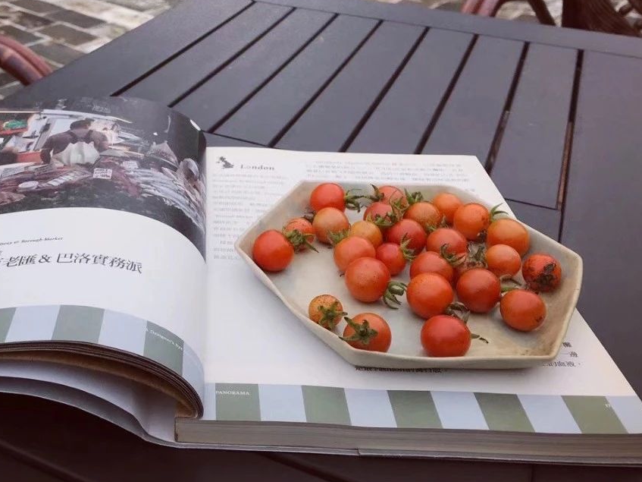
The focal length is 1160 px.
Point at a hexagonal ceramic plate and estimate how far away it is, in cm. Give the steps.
Pixel: (404, 319)
Opposite edges: (239, 253), (565, 334)
Span in the image = √((565 − 239)² + (334 − 253)²) = 336 px
Actual span ≈ 12.6 cm
Depth = focal length × actual span / span in the image = 1160 × 12.6 / 336 = 43.5 cm
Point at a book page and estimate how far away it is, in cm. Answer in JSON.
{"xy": [300, 357], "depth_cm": 43.0}
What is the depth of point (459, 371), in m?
0.425
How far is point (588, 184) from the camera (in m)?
0.506
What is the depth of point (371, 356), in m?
0.422
